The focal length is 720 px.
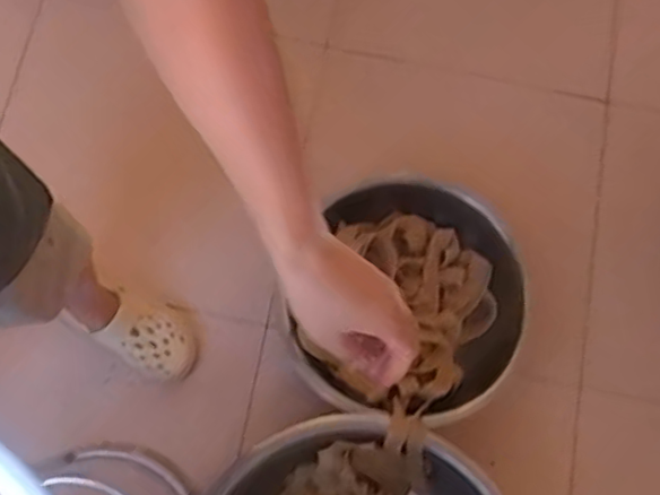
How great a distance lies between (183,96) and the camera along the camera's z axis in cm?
45.7

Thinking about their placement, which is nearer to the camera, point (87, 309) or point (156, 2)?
point (156, 2)

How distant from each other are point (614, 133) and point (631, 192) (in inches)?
5.04

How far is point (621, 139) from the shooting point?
150.6 cm

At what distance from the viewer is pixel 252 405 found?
1.263 metres

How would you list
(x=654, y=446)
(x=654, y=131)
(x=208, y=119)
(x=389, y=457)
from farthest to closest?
(x=654, y=131)
(x=654, y=446)
(x=389, y=457)
(x=208, y=119)

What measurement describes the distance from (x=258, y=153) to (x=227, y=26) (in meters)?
0.081

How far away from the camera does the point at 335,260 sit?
505mm

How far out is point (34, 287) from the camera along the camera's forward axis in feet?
2.639

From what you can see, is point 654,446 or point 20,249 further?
point 654,446

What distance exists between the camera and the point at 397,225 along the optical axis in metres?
1.306

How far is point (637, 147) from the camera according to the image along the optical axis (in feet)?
4.855

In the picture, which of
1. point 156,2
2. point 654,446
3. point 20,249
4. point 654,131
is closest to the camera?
point 156,2

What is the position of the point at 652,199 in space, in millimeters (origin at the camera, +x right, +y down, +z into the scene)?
(662, -98, 1483)

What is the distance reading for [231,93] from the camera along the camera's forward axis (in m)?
0.436

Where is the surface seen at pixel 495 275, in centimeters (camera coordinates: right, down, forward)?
(28.6, 4.8, 124.6)

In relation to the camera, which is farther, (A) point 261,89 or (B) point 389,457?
(B) point 389,457

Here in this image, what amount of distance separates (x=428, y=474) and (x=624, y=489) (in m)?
0.396

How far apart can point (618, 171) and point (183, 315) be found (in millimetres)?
944

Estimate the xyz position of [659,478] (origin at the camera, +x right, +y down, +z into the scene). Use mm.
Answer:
(573, 403, 1261)

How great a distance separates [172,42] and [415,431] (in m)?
0.835

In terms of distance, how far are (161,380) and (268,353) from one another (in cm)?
19.2

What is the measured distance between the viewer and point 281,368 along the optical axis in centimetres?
127.1
